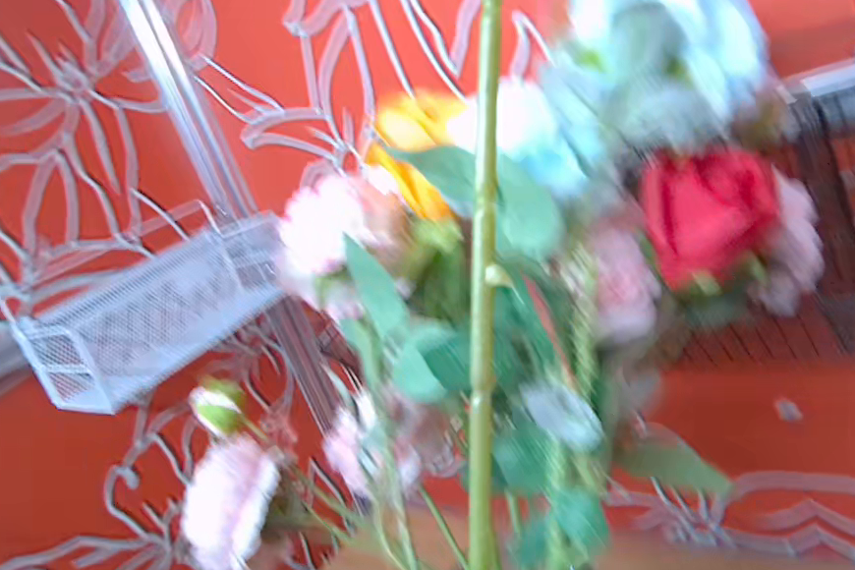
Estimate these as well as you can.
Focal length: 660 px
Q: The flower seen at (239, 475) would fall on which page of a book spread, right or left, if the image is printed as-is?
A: left
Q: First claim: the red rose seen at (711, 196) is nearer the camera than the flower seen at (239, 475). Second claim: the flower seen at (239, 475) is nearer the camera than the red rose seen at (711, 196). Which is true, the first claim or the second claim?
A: the first claim
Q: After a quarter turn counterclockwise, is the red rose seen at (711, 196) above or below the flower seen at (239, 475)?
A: above
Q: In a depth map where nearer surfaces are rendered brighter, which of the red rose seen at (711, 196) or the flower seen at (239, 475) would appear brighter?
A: the red rose
